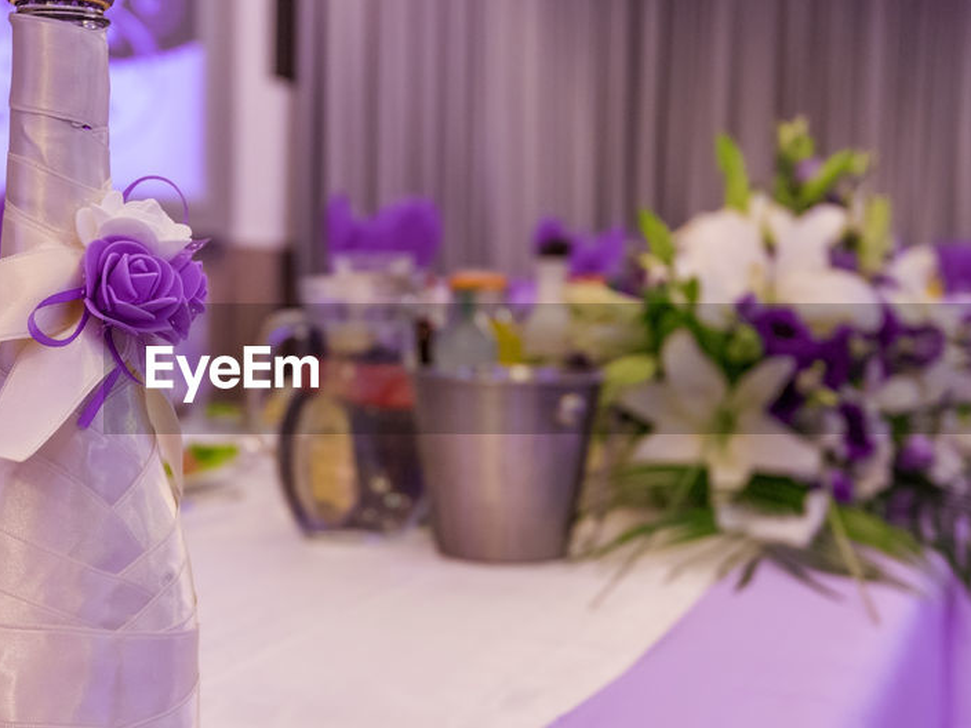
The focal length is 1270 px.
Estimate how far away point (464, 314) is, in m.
0.973
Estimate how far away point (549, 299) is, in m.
1.083
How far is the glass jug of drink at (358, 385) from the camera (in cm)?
96.9
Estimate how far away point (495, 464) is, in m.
0.880
